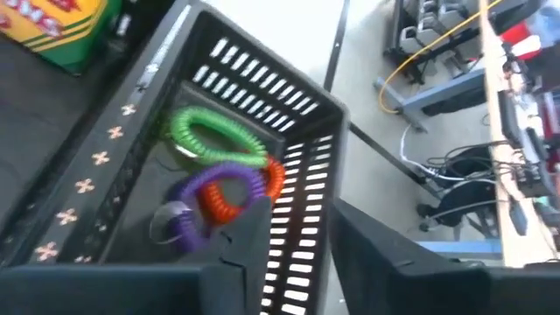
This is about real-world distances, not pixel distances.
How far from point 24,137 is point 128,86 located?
0.265 feet

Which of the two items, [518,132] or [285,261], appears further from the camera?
[518,132]

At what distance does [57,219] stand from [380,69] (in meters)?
2.492

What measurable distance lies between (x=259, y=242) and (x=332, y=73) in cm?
194.3

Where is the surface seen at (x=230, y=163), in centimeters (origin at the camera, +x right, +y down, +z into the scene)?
(-2.9, 0.2, 17.2)

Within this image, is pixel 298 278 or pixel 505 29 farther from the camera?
pixel 505 29

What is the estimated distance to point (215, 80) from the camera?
176 millimetres

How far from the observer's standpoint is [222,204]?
16.6cm

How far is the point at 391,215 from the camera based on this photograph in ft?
6.039

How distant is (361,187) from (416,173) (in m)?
0.697

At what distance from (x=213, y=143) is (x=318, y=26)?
1.992m

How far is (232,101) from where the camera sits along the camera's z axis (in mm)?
190

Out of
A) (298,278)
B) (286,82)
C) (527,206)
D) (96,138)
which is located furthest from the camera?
(527,206)

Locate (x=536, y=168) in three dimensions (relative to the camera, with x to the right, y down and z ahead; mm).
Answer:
(1125, 40, 1214)

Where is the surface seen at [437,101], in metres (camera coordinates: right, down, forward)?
(1.225, -0.445, 2.147)

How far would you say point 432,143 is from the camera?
7.983 feet

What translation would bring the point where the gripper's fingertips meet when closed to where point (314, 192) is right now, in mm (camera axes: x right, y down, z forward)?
(12, 2, 66)

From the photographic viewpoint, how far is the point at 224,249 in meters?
0.064

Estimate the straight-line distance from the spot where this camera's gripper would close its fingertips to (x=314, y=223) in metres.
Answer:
0.058

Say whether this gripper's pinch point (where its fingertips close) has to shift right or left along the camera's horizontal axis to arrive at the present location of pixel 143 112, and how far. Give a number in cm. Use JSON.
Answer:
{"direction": "left", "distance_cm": 6.3}

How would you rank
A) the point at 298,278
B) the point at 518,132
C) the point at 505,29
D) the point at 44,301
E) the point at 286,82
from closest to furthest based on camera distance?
the point at 44,301 < the point at 298,278 < the point at 286,82 < the point at 518,132 < the point at 505,29

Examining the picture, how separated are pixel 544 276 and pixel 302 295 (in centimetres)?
12.7

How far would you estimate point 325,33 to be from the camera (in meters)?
1.955

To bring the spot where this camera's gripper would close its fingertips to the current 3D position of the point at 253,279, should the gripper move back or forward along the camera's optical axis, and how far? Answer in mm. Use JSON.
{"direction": "back", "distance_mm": 40}

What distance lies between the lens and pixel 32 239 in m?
0.081

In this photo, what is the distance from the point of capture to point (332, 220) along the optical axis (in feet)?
0.324
